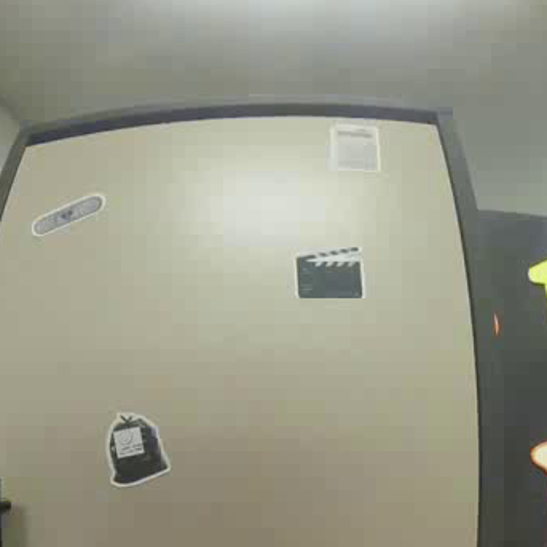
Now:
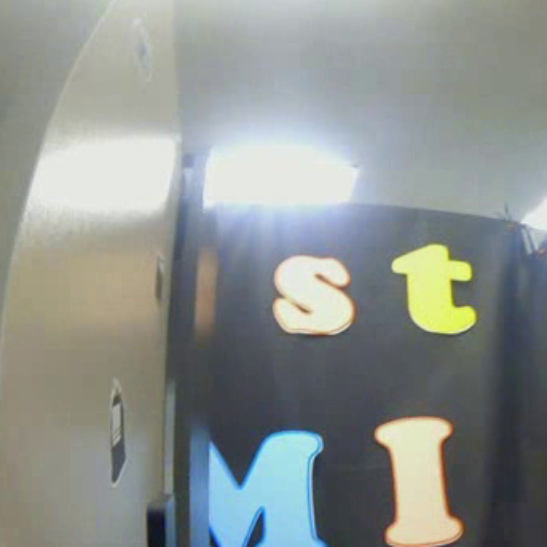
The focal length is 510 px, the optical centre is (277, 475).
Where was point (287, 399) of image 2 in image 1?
hidden
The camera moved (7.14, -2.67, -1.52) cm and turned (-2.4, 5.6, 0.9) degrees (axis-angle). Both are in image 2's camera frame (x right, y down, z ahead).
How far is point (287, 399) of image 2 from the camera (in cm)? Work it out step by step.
Match in image 1: hidden, so can't triangulate
Depth by eye ≈ 96.6 cm
